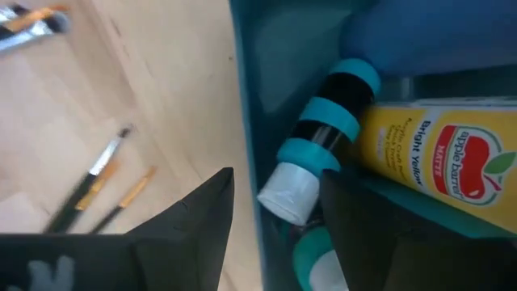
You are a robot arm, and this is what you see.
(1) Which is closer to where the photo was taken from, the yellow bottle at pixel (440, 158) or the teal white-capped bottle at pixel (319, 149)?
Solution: the yellow bottle
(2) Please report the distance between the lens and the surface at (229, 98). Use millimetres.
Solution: 174mm, roughly.
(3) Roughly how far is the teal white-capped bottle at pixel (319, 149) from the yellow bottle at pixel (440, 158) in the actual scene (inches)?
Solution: Roughly 1.9in.
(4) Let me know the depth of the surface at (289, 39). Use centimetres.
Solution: Somewhere near 17.0cm.
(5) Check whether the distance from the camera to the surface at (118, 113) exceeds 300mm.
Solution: Nope.
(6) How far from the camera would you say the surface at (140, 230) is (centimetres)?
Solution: Its depth is about 6.0cm.
